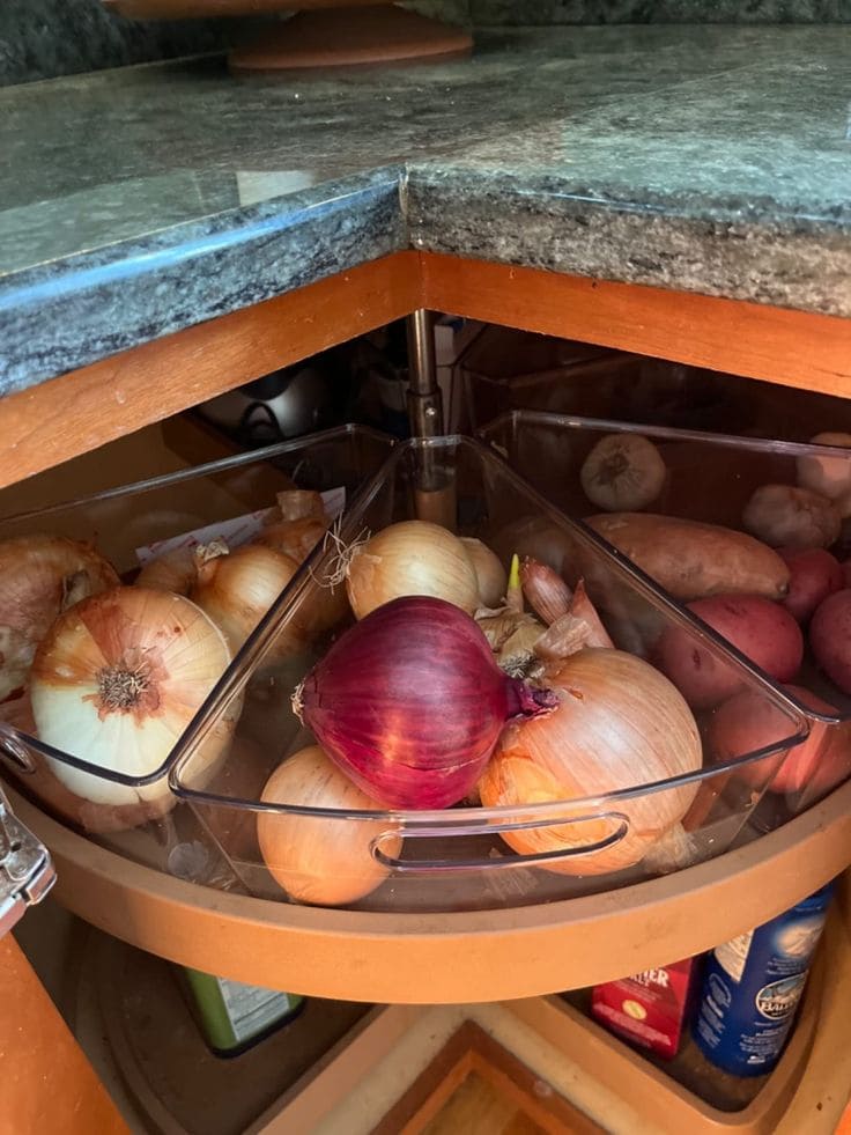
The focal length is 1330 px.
(1) between the point at (833, 498) and the second clear plastic bin @ (463, 831) which is further from camera
Solution: the point at (833, 498)
(2) how far away is the red onion @ (413, 702) from the camera in this shot
(in cm)
Solution: around 51.0 centimetres
(3) i need the depth for the sweet potato @ (695, 557)
(in cm)
Solution: around 65.3 centimetres
(4) From the camera, how far is the red potato @ (744, 634) in cm?
Solution: around 61.2 centimetres
(5) depth check: the point at (561, 699) beyond the blue canister? Return a boolean.
Solution: false
(6) How far is the yellow onion @ (599, 760) from where the picture was taken in cm?
Solution: around 52.5 centimetres
